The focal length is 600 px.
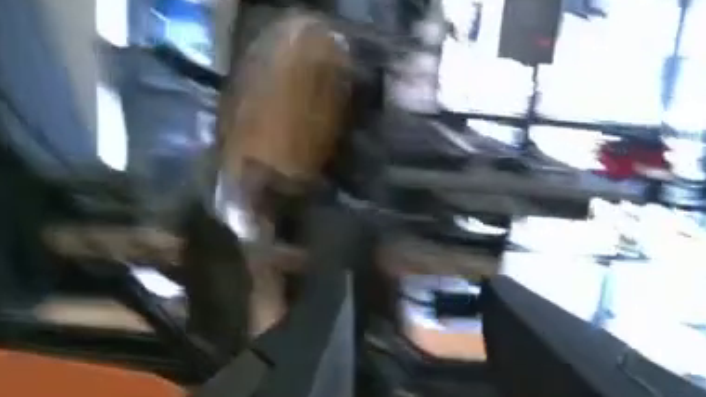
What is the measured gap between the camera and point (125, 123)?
2.528 m

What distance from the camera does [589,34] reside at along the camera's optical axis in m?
3.147

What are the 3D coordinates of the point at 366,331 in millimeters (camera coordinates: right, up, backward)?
(14, -127, -579)

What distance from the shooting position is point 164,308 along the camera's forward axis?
0.573 meters

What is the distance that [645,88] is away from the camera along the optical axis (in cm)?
321.0

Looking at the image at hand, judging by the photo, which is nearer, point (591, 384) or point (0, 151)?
point (591, 384)

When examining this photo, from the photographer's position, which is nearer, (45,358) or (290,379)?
(290,379)

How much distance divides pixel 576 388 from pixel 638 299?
353.2cm

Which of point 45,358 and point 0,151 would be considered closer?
point 45,358

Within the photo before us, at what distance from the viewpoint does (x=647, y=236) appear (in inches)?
123.18

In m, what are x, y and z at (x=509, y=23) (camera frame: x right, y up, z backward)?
(0.319, 0.356, -1.201)

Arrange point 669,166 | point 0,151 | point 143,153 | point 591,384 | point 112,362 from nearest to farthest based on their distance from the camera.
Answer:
point 591,384
point 0,151
point 112,362
point 669,166
point 143,153

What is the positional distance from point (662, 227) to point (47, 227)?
10.469 ft

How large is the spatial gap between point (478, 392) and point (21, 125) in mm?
512

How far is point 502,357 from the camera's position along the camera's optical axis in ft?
0.294

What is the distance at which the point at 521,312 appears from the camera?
86 millimetres

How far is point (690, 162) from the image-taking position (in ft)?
7.126

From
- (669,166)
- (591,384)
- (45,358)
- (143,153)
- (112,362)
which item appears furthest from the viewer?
(143,153)

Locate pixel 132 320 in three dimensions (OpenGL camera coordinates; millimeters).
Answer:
(-243, -135, -676)

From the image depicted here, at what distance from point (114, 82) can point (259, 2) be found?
2473 mm

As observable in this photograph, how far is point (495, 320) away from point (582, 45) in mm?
3409

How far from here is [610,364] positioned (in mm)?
70

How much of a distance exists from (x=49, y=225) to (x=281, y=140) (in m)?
0.408
